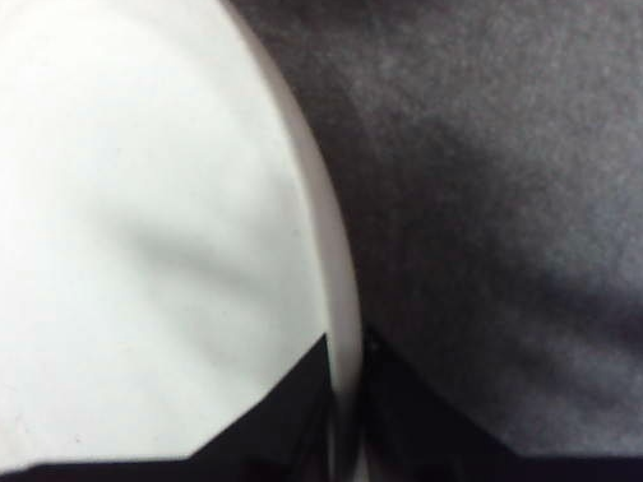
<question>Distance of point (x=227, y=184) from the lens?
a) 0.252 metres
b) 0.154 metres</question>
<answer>b</answer>
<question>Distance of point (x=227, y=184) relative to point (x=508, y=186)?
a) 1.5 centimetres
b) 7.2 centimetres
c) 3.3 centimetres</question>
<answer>b</answer>
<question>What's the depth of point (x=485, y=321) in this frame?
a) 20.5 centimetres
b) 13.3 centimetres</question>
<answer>b</answer>
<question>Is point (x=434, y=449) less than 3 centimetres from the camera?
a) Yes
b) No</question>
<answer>b</answer>
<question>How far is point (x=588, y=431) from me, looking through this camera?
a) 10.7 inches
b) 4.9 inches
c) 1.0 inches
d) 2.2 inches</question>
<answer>b</answer>
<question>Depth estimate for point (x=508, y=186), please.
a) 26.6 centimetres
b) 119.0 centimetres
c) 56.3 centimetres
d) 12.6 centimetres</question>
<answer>d</answer>
